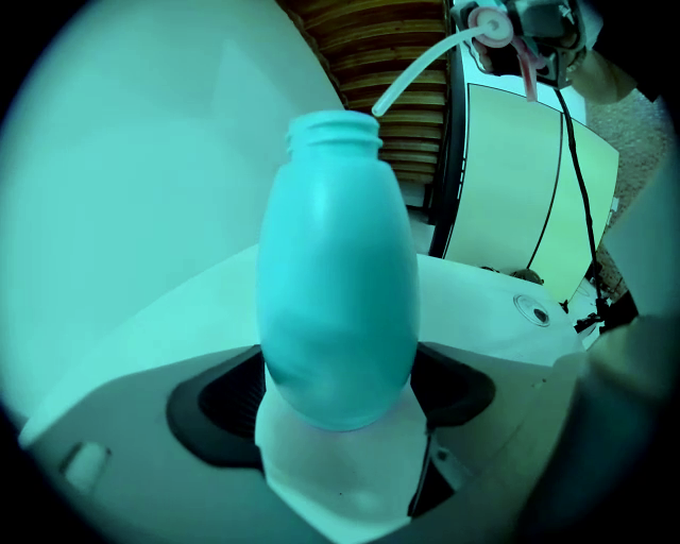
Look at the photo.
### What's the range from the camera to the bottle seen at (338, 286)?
approximately 5.9 cm

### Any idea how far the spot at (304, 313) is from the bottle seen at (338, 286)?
approximately 1.8 cm

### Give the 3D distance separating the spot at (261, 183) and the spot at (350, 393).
approximately 118.0 cm

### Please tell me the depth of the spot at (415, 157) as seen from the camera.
approximately 209.5 cm

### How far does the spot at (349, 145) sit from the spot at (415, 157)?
approximately 288.3 cm

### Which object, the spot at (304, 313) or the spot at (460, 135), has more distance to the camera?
the spot at (460, 135)

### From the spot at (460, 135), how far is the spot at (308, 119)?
approximately 193.9 cm

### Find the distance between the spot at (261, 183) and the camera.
approximately 93.5 cm

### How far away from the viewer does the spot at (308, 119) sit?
approximately 5.8 cm

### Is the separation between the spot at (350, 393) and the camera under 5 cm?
no

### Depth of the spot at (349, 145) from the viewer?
approximately 5.8 cm

